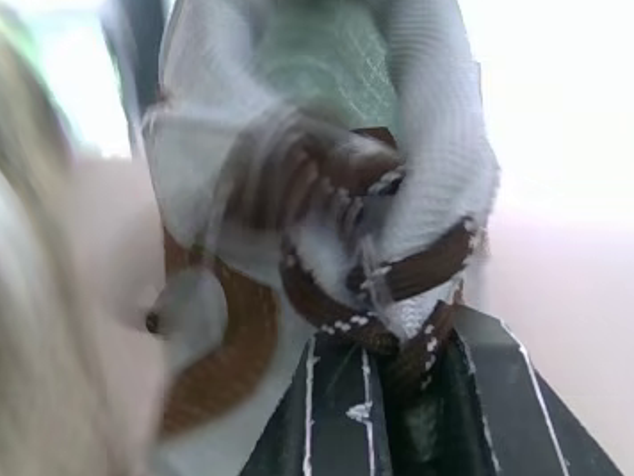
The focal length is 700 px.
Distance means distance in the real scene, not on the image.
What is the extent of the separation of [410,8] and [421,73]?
0.039ft

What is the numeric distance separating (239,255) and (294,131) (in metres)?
0.018

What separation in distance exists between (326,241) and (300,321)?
0.51 inches

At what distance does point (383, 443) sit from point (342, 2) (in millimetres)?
67

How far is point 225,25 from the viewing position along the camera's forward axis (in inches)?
3.93

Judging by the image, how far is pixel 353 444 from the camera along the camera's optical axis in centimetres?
6.6

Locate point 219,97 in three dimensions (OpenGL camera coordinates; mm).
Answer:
(-13, 18, -92)

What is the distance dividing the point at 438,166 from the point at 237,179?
2.5 cm

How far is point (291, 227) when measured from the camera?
85 mm

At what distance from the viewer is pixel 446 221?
0.076 m

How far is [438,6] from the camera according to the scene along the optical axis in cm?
9.4

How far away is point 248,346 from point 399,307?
2.8 centimetres

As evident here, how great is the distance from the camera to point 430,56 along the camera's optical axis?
0.089m

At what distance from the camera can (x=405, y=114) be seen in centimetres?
8.8

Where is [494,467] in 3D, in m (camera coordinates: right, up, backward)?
(0.016, -0.021, -0.063)

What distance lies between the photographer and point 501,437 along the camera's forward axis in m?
0.066

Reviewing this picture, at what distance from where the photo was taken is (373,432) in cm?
6.7

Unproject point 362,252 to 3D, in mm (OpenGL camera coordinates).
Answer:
(5, -2, -80)
